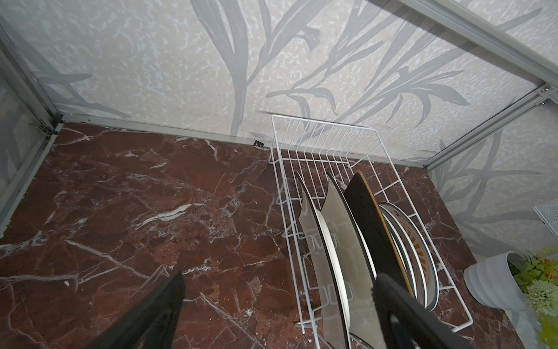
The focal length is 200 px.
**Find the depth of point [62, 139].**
That's 389 millimetres.

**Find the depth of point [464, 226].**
That's 718 millimetres.

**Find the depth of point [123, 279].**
That's 315 millimetres.

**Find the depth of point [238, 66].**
That's 408 millimetres.

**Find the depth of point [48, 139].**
That's 381 millimetres.

